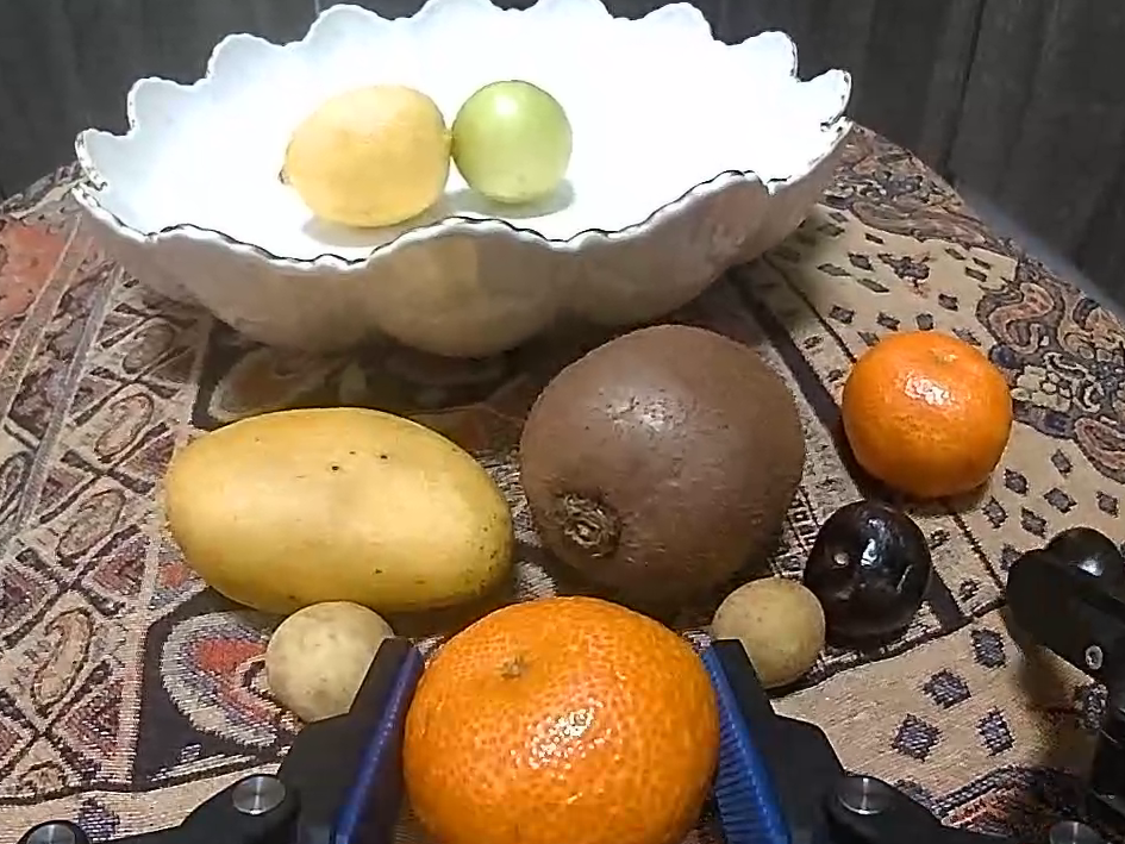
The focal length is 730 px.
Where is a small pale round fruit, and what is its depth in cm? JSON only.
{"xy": [319, 652], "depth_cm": 12.3}
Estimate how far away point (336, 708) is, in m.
0.12
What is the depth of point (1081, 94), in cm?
31.6
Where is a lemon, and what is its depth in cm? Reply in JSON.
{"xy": [366, 158], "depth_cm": 22.6}
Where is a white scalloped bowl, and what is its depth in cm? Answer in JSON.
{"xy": [702, 142], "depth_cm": 28.7}
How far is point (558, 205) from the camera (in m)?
0.27
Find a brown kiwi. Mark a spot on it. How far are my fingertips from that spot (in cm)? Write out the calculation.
Where the fingertips would meet: at (558, 662), depth ≈ 13.1 cm
Brown kiwi: at (663, 454), depth ≈ 13.3 cm
Forward = object depth − fingertip depth = 13.3 − 13.1 = 0.2 cm
Right of the fingertips ≈ 1.9 cm
Down from the fingertips ≈ -3.8 cm
Total distance = √(forward² + right² + down²) = √(0.2² + 1.9² + (-3.8)²) = 4.3 cm
